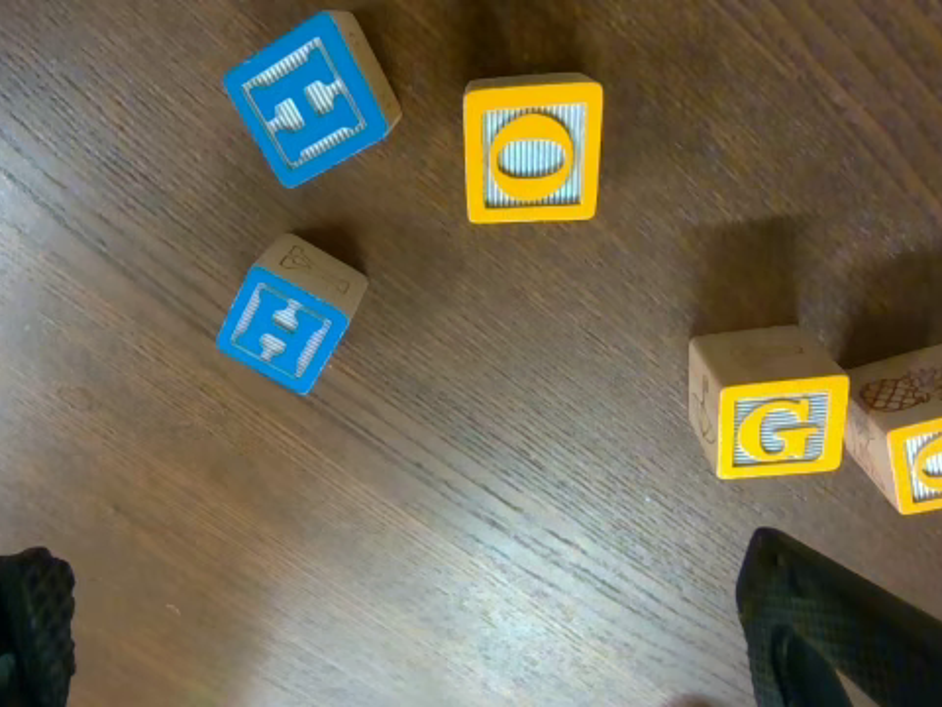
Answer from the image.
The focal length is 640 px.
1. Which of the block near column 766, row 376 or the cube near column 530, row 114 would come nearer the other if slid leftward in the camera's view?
The block.
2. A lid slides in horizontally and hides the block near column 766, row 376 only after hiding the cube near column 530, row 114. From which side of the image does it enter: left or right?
Left.
